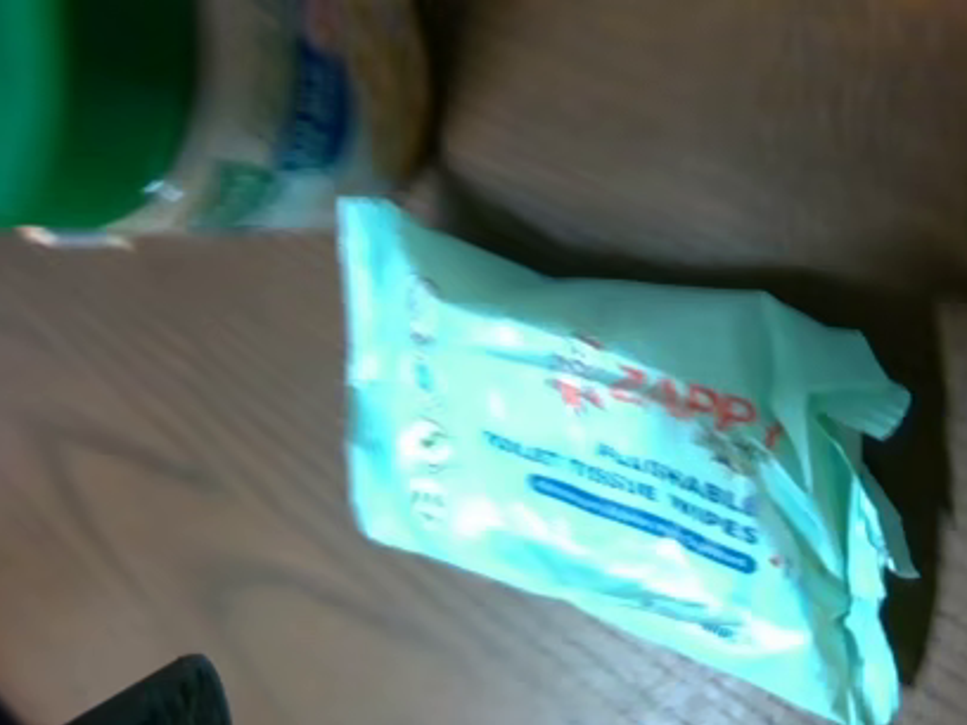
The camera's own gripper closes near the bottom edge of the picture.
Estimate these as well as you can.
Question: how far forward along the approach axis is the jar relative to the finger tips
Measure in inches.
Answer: 2.0

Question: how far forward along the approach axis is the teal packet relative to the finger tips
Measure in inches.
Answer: 2.2

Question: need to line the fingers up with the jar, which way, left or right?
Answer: left

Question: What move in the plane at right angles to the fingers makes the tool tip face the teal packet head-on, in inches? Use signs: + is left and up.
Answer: -0.1, +0.5

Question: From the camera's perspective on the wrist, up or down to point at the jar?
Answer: up

